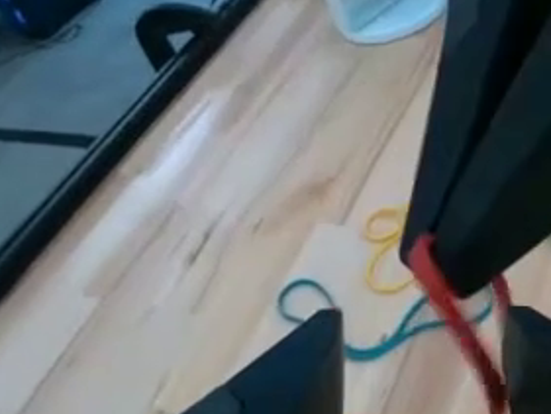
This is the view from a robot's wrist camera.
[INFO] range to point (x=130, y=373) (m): 0.402
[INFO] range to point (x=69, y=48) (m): 3.205
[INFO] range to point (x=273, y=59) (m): 0.609
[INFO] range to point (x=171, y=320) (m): 0.419
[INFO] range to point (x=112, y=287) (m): 0.467
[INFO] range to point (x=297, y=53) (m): 0.599
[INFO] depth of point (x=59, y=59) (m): 3.156
